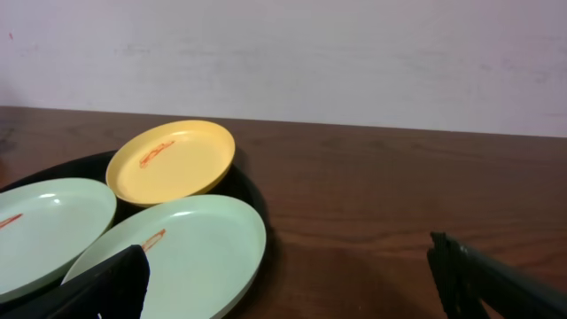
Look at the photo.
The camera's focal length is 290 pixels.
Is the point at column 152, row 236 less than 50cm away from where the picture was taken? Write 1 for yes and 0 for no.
1
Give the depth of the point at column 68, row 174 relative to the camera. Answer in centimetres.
The point at column 68, row 174 appears at a camera distance of 43cm.
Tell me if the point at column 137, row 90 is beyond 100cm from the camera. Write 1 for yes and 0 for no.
0
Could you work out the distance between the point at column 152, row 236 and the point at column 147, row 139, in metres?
The distance of the point at column 152, row 236 from the point at column 147, row 139 is about 0.20m.
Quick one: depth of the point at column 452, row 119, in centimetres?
The distance from the camera to the point at column 452, row 119 is 57cm.
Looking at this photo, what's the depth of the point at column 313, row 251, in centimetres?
From where the picture was taken, the point at column 313, row 251 is about 32cm away.
